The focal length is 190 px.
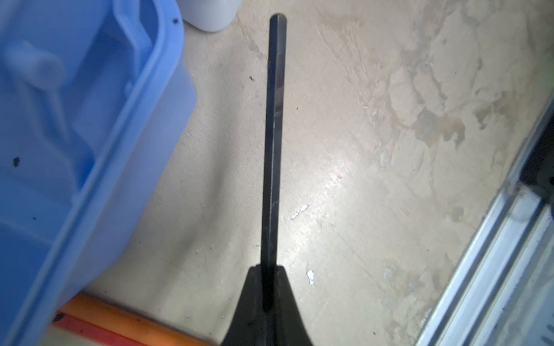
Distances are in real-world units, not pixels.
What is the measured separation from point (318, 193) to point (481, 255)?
15.9 cm

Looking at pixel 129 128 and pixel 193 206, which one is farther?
pixel 193 206

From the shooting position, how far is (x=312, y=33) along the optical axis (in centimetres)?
14.9

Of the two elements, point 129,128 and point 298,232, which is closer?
point 129,128

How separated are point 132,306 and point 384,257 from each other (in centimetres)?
19.7

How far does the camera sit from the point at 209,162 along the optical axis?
143mm

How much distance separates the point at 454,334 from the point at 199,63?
298 mm

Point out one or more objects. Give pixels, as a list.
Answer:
- hex key (273,134)

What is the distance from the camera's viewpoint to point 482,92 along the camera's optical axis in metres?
0.165

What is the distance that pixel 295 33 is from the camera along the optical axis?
14.7cm

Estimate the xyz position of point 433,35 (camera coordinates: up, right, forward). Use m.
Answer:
(0.102, 0.137, 0.159)

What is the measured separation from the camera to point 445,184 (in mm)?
164

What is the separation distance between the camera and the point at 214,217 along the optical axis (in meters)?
0.144

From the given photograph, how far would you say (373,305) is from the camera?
161 millimetres

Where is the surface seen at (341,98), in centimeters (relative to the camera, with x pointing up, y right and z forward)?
(5.1, 5.9, 15.3)

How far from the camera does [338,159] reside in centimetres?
15.4

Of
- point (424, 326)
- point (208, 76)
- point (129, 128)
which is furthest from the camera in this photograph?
point (424, 326)
